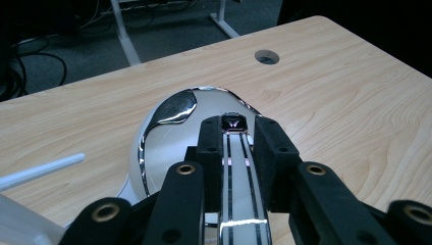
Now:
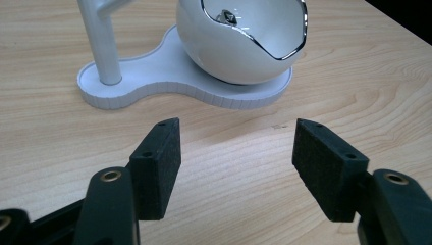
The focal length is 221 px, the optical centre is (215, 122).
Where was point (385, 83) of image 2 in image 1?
[374, 145]
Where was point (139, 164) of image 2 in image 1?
on the gripper
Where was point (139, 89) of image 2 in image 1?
out of view
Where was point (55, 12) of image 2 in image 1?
[15, 155]
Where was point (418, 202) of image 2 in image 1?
on the gripper
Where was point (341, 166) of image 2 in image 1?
on the gripper
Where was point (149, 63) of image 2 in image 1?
hidden
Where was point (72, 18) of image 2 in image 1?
[34, 159]
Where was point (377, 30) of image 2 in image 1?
[358, 65]
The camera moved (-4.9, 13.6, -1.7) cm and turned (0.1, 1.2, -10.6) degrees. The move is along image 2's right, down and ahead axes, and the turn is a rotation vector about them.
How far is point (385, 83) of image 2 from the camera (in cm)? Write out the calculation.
Match in image 1: (374, 145)
Lens distortion: small
With the camera's turn undone = (374, 145) rotated by (-0.1, -1.2, 10.6) degrees = (360, 173)
Parallax in y = 173 - 83 = 90 px
Pixels from centre = 173 - 122 = 51 px
Depth = (focal length · move down - pixels from centre · move ahead) / parallax = (221 · 13.6 - 51 · (-1.7)) / 90 = (3005.6 - (-86.7)) / 90 = 3092.3 / 90 = 34.4 cm
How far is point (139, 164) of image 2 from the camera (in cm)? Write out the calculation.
Match in image 1: it moves with the camera, so can't triangulate
Depth ≈ 6.9 cm
